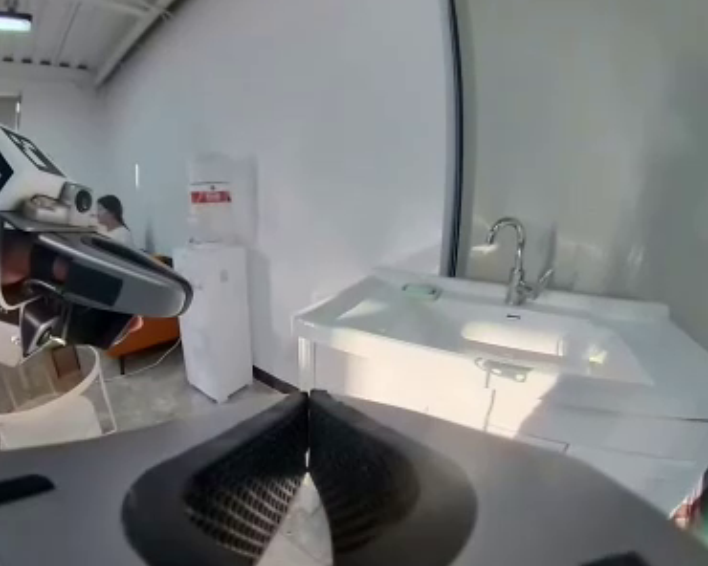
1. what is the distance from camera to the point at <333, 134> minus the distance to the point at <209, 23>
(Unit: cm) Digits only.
-19.9
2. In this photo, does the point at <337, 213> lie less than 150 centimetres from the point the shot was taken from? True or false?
True.
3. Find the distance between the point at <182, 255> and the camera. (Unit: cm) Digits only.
124.3
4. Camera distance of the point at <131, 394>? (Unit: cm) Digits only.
128.7
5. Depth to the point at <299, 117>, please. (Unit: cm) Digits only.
107.2
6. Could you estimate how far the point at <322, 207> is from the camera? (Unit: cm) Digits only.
112.1
